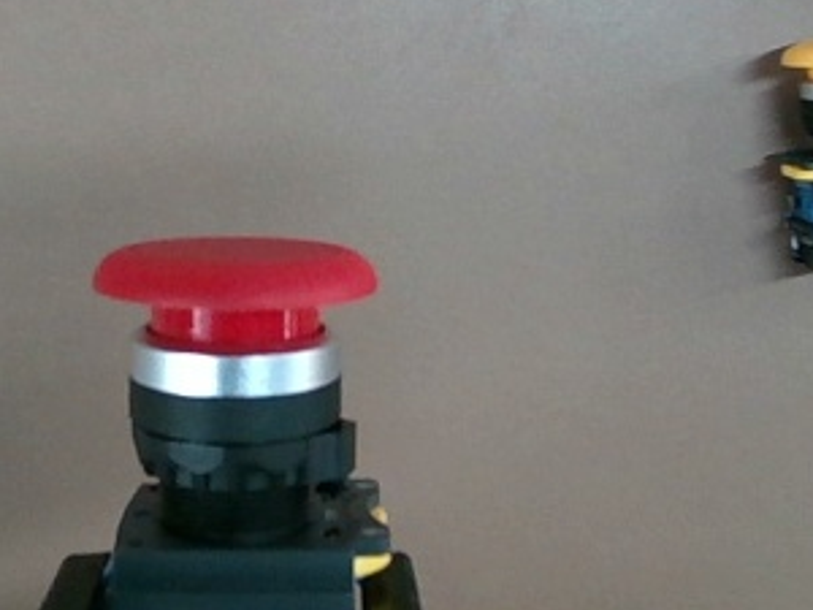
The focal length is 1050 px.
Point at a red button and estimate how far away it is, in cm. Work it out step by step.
Location: (223, 291)
Edge pixels: (104, 295), (369, 295)
Apparent span = 369 - 104 = 265 px
True span: about 3.6 cm
Distance = focal length * true span / apparent span = 1050 * 3.6 / 265 = 14.3 cm
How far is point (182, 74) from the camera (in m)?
0.356
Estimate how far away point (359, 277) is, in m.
0.146
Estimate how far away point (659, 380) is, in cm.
37.6
